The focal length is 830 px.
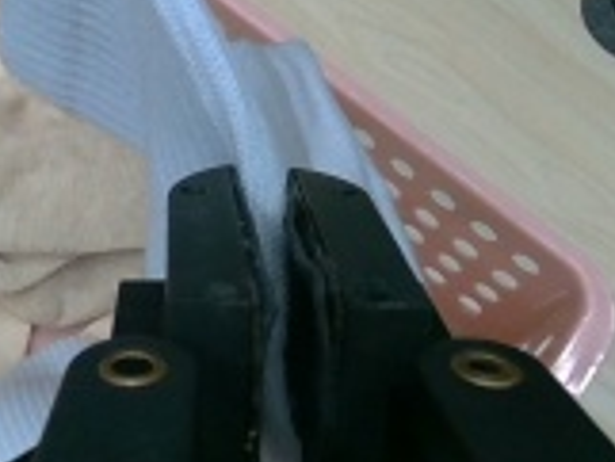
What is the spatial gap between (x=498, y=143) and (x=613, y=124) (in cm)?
4.8

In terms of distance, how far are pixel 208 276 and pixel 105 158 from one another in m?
0.219

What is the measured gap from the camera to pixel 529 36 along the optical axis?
36.1 cm

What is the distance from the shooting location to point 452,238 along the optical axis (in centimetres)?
27.0

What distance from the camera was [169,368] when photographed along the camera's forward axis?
7.0 centimetres

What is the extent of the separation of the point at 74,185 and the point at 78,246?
2.2 centimetres

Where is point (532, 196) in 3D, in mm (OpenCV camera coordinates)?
(86, -14, 339)

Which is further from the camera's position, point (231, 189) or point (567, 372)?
point (567, 372)

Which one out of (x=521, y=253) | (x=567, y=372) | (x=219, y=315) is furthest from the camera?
(x=521, y=253)

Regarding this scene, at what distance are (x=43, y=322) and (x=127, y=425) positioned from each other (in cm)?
23.9

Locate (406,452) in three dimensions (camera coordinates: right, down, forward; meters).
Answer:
(0.009, 0.020, 0.079)

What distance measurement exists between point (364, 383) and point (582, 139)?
295mm

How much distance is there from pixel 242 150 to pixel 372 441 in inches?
1.73

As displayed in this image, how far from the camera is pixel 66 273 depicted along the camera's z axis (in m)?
0.288

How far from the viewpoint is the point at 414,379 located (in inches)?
2.95

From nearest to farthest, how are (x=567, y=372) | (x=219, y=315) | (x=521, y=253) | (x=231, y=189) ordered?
1. (x=219, y=315)
2. (x=231, y=189)
3. (x=567, y=372)
4. (x=521, y=253)

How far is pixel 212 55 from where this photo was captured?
111mm

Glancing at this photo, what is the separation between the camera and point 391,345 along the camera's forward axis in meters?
0.078

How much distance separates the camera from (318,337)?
0.082 m

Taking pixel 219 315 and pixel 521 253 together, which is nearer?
pixel 219 315

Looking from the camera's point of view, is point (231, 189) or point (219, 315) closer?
point (219, 315)

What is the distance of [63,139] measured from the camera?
29.0 centimetres

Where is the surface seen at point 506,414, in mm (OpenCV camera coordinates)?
(15, 14, 68)
